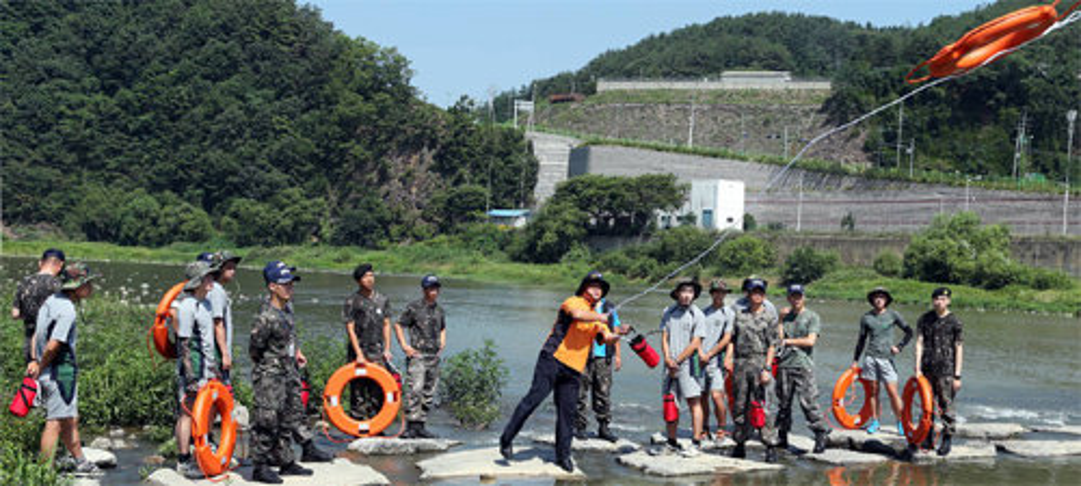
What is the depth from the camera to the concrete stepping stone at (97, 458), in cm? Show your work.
Opposite edges: (84, 455), (117, 459)
Actual size across the line of sight ≈ 28.9 cm
Apparent size = √((117 − 84)² + (459 − 455)²) = 33 px
Focal length ≈ 1150 px
Depth = focal length × actual size / apparent size = 1150 × 28.9 / 33 = 1007.1 cm
